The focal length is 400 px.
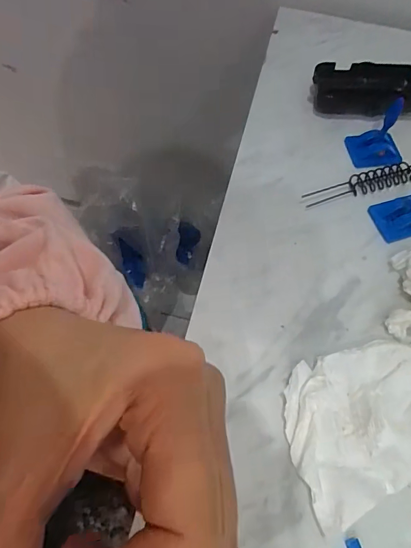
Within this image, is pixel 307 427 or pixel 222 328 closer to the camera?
pixel 307 427

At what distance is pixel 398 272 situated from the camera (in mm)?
291

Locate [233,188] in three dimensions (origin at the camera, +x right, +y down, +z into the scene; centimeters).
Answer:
(2.4, -7.1, 32.3)

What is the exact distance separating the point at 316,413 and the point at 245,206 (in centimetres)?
15.9

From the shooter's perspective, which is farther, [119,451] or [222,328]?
[222,328]

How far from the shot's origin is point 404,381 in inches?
10.01

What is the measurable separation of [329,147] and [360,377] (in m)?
0.19

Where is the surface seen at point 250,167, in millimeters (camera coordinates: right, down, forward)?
(39, -91, 332)

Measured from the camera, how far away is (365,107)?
355mm

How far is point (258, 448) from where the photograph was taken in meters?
0.25

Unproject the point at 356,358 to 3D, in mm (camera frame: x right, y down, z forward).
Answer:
(97, 53, 257)

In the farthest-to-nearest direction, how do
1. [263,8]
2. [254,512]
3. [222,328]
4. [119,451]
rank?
[263,8], [222,328], [254,512], [119,451]

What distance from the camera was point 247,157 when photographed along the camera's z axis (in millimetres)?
336

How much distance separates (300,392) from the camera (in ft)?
0.83

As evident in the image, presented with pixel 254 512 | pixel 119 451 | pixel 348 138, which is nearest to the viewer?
pixel 119 451

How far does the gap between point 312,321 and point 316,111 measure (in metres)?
0.20

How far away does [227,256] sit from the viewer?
29.7 centimetres

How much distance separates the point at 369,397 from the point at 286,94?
274mm

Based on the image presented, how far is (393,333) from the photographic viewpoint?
269 mm

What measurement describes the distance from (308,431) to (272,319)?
0.235ft

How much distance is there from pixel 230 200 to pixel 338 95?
0.516 feet

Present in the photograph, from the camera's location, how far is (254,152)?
0.34 m

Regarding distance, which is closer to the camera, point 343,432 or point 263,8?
point 343,432
